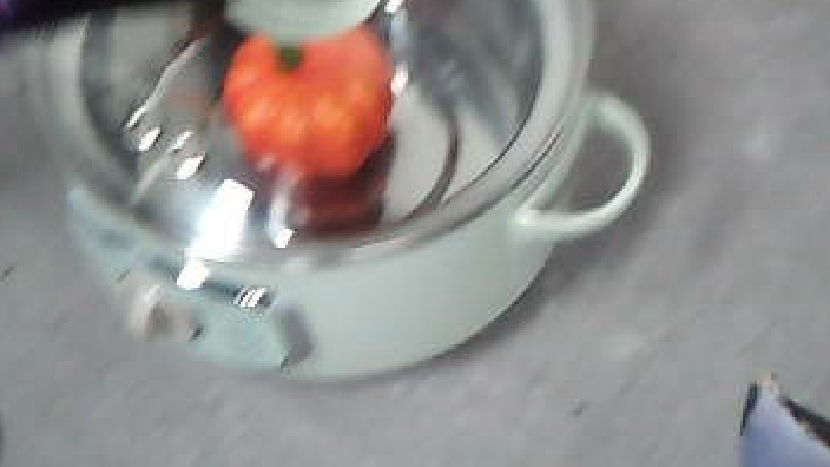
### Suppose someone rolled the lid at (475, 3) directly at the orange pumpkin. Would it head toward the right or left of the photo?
Left

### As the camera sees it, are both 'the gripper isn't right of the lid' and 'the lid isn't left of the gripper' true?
Yes

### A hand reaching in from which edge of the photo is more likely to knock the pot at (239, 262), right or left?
Left

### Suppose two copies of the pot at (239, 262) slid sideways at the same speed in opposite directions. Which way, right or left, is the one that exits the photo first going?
Left

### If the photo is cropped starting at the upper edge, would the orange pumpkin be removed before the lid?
No

